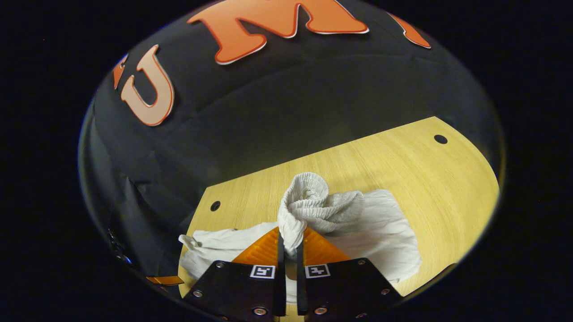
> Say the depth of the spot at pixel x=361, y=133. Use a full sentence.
The spot at pixel x=361, y=133 is at a depth of 15 inches.
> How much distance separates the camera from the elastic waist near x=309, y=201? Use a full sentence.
Along the camera's viewing axis, the elastic waist near x=309, y=201 is 6 inches out.
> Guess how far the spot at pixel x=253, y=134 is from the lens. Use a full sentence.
The depth at the spot at pixel x=253, y=134 is 16 inches.
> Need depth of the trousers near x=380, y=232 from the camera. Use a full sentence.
Relative to the camera, the trousers near x=380, y=232 sit at a depth of 6 inches.
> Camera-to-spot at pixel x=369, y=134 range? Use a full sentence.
Judging by eye, the spot at pixel x=369, y=134 is 16 inches from the camera.
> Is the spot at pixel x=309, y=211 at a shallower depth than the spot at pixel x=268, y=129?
yep
